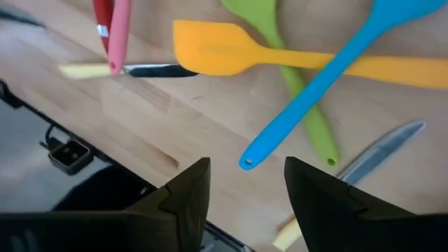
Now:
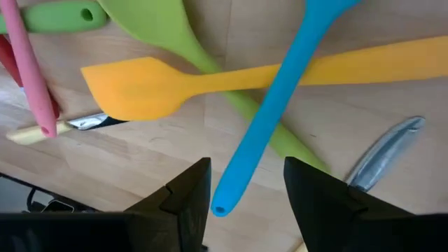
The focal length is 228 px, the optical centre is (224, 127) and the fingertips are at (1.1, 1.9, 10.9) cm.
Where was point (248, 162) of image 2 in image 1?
[279, 132]
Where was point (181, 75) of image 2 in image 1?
[255, 44]
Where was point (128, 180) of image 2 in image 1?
[154, 133]
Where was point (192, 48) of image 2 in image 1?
[272, 26]
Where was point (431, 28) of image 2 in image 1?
out of view
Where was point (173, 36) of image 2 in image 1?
[260, 13]
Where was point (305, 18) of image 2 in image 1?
[366, 21]
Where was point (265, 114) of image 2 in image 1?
[307, 93]
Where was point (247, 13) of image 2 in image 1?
[320, 8]
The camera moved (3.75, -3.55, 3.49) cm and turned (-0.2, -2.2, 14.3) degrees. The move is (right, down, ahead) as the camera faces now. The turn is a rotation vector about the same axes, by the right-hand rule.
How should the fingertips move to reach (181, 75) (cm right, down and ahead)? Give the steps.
Match in image 1: (255, 44)
Lens distortion: small
Without the rotation = (255, 44) rotated by (0.2, 2.2, -14.3) degrees = (242, 37)
Parallax in x = 242 - 181 = 61 px
Pixels from centre = 242 - 224 = 18 px
Depth = (focal length * move right - pixels from centre * move ahead) / parallax = (228 * 3.75 - 18 * 3.49) / 61 = (855 - 62.82) / 61 = 792.18 / 61 = 13.0 cm
Right of the camera = (x - centre x) * depth / focal length = (181 - 224) * 13.0 / 228 = -2.5 cm
Down from the camera = (y - centre y) * depth / focal length = (75 - 127) * 13.0 / 228 = -3.0 cm
From the fingertips = (right, down, depth) - fingertips = (-2.5, -3.0, 13.0) - (1.1, 1.9, 10.9) = (-3.6, -4.9, 2.1) cm
Between the fingers? no
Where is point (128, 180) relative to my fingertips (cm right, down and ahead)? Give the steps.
Match in image 1: (154, 133)
Lens distortion: small
Without the rotation = (154, 133) rotated by (0.2, 2.2, -14.3) degrees = (167, 148)
Parallax in x = 167 - 128 = 39 px
Pixels from centre = 167 - 224 = -57 px
Depth = (focal length * move right - pixels from centre * move ahead) / parallax = (228 * 3.75 - (-57) * 3.49) / 39 = (855 - (-198.93)) / 39 = 1053.93 / 39 = 27.0 cm
Right of the camera = (x - centre x) * depth / focal length = (128 - 224) * 27.0 / 228 = -11.4 cm
Down from the camera = (y - centre y) * depth / focal length = (180 - 127) * 27.0 / 228 = 6.3 cm
From the fingertips = (right, down, depth) - fingertips = (-11.4, 6.3, 27.0) - (1.1, 1.9, 10.9) = (-12.5, 4.4, 16.1) cm
Between the fingers? no
